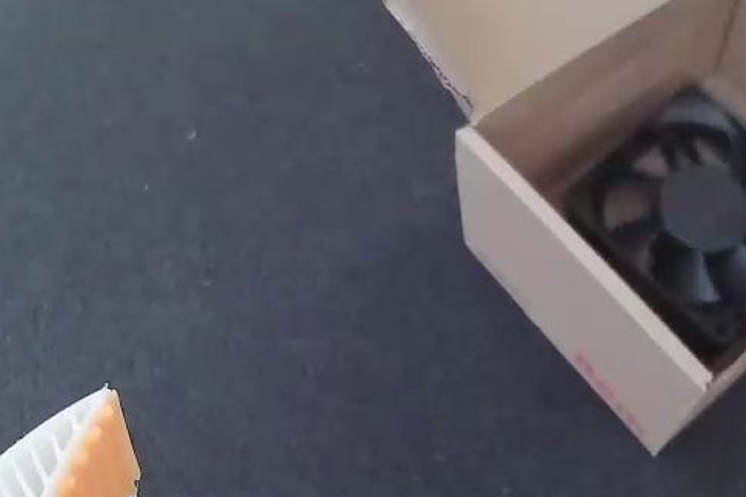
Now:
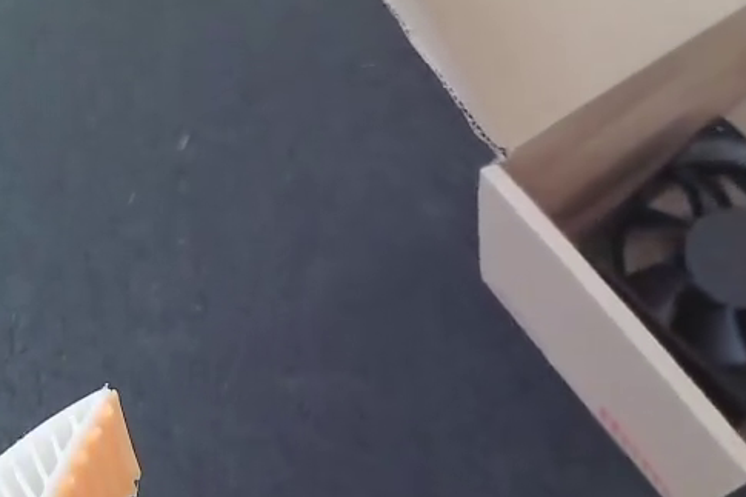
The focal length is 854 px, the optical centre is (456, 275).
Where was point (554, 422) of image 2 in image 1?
[537, 372]
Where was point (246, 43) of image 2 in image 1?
[247, 46]
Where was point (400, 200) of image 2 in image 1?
[391, 179]
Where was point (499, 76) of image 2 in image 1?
[469, 53]
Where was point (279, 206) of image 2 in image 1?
[280, 189]
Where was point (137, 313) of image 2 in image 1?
[152, 289]
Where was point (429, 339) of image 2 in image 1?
[420, 301]
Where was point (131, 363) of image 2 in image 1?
[147, 335]
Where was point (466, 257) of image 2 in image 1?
[452, 227]
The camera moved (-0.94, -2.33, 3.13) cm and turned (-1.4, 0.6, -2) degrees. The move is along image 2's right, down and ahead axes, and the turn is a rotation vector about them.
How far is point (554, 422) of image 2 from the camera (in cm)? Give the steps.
Same point in image 1: (537, 372)
Lens distortion: small
Corrected for the turn = (537, 372) rotated by (1.4, -0.6, 2) degrees = (525, 353)
Parallax in y = 353 − 422 = -69 px
Pixels from centre = 353 − 275 = 78 px
Depth = (focal length × move down − pixels from centre × move ahead) / parallax = (854 × (-2.33) − 78 × 3.13) / (-69) = (-1989.82 − 244.14) / (-69) = -2233.96 / (-69) = 32.4 cm
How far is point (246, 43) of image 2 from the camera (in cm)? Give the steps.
Same point in image 1: (247, 46)
Lens distortion: too large to triangulate
Depth ≈ 40.2 cm
